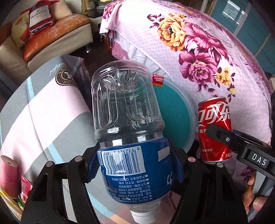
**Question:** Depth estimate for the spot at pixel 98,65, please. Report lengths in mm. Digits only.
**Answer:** 858

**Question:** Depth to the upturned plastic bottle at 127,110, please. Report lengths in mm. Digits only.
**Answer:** 73

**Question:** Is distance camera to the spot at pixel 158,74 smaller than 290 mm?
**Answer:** Nope

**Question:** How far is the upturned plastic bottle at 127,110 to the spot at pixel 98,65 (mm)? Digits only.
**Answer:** 947

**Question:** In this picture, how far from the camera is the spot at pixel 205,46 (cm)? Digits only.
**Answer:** 19.9

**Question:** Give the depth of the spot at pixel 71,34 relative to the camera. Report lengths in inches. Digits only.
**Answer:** 22.3

